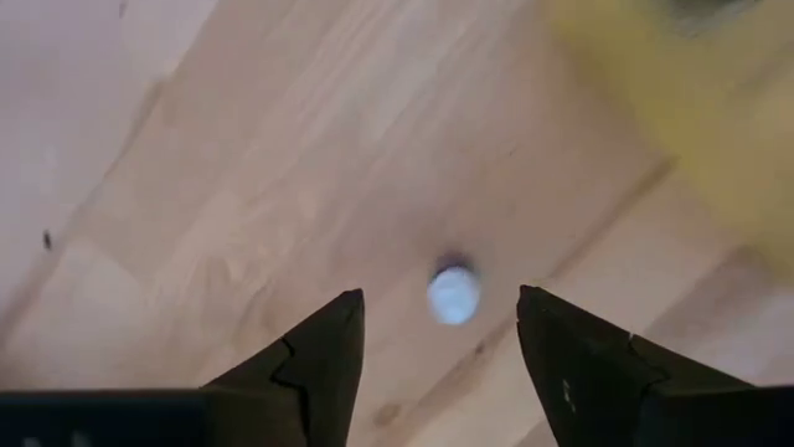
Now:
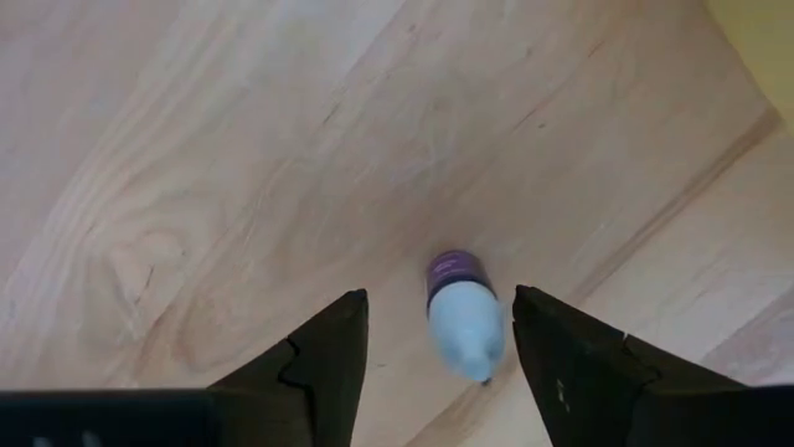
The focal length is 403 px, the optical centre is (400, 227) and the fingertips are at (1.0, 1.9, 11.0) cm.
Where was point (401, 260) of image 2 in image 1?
[418, 257]
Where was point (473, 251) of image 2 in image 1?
[468, 252]
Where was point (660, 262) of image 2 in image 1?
[606, 260]
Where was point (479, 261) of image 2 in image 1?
[472, 259]
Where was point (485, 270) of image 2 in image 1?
[477, 265]
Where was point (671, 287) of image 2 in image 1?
[615, 278]
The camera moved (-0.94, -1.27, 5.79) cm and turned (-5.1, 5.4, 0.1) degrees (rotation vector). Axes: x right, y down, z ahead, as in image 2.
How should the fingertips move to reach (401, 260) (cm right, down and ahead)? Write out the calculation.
Match in image 1: (418, 257)
Lens distortion: small
Without the rotation = (418, 257) rotated by (5.1, -5.4, -0.1) degrees = (380, 221)
Disparity in y = 221 - 260 = -39 px
Pixels from centre = 221 - 227 = -6 px
Depth = (focal length * move down - pixels from centre * move ahead) / disparity = (403 * (-1.27) - (-6) * 5.79) / (-39) = (-511.81 - (-34.74)) / (-39) = -477.07 / (-39) = 12.2 cm
Right of the camera = (x - centre x) * depth / focal length = (401 - 400) * 12.2 / 403 = 0.0 cm
Down from the camera = (y - centre y) * depth / focal length = (260 - 227) * 12.2 / 403 = 1.0 cm
Offset = (right, down, depth) - fingertips = (0.0, 1.0, 12.2) - (1.0, 1.9, 11.0) = (-1.0, -0.9, 1.2) cm
Between the fingers? maybe
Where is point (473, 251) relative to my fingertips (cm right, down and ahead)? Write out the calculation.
Match in image 1: (468, 252)
Lens distortion: small
Without the rotation = (468, 252) rotated by (5.1, -5.4, -0.1) degrees = (429, 216)
Disparity in x = 429 - 473 = -44 px
Pixels from centre = 429 - 400 = 29 px
Depth = (focal length * move right - pixels from centre * move ahead) / disparity = (403 * (-0.94) - 29 * 5.79) / (-44) = (-378.82 - 167.91) / (-44) = -546.73 / (-44) = 12.4 cm
Right of the camera = (x - centre x) * depth / focal length = (473 - 400) * 12.4 / 403 = 2.2 cm
Down from the camera = (y - centre y) * depth / focal length = (251 - 227) * 12.4 / 403 = 0.7 cm
Offset = (right, down, depth) - fingertips = (2.2, 0.7, 12.4) - (1.0, 1.9, 11.0) = (1.2, -1.2, 1.4) cm
Between the fingers? no
